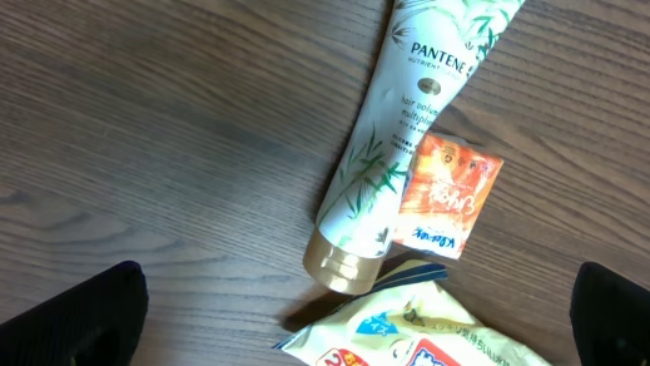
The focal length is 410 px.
The small orange sachet lies ahead of the gripper tips, along the gripper axis, by 14.0 centimetres.
I need to move sideways to line up with the white Pantene tube, and the move is 3.6 centimetres right.
Relative to my fingers, the small orange sachet is on my right.
Along where the gripper points, the separation between its tips and the white Pantene tube is 12.8 centimetres.
